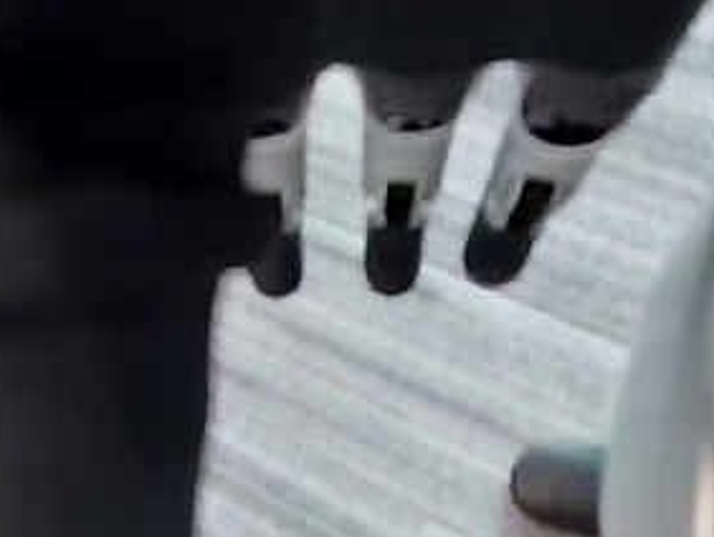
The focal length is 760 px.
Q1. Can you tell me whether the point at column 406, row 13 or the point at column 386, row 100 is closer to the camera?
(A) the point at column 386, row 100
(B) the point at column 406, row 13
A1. (B) the point at column 406, row 13

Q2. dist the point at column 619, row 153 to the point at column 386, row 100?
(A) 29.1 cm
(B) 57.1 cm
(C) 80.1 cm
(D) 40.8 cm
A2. (B) 57.1 cm

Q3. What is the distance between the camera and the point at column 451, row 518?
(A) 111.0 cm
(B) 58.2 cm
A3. (B) 58.2 cm

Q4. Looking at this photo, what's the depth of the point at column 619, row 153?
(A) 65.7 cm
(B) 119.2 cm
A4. (A) 65.7 cm

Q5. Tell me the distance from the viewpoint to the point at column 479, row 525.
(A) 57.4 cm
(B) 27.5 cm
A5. (A) 57.4 cm

